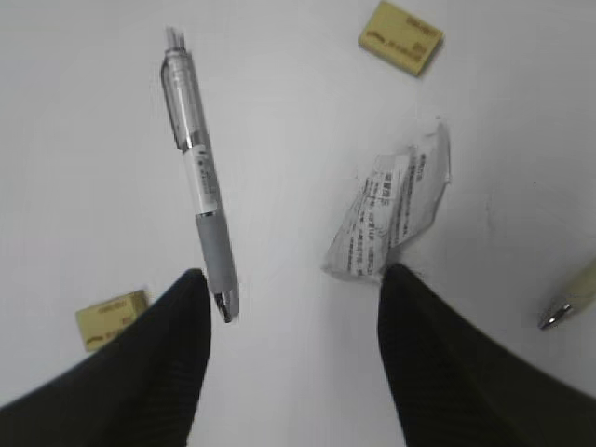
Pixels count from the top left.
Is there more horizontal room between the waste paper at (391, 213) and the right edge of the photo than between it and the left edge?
no
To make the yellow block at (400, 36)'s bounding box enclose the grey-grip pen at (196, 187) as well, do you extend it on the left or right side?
left
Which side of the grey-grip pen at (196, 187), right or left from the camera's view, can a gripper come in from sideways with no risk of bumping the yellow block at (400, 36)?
left
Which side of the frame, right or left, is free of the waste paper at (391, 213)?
left
